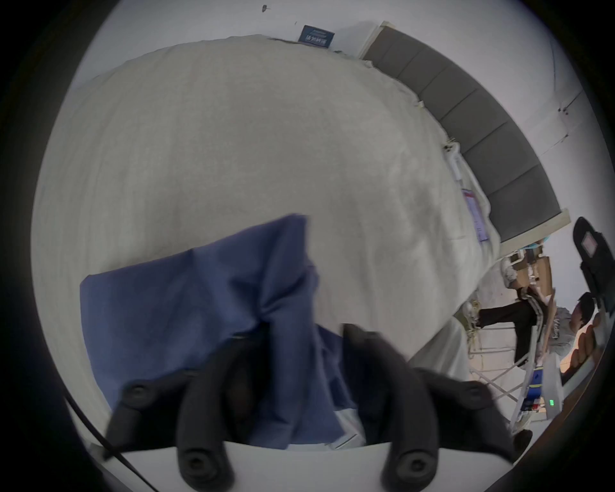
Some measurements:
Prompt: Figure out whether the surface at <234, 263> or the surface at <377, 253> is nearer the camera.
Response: the surface at <234, 263>

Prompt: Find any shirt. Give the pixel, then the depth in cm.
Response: <186, 299>, 11.9 cm

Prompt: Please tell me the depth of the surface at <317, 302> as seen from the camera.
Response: 17.0 cm

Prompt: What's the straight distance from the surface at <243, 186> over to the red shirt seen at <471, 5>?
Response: no red shirt in this image

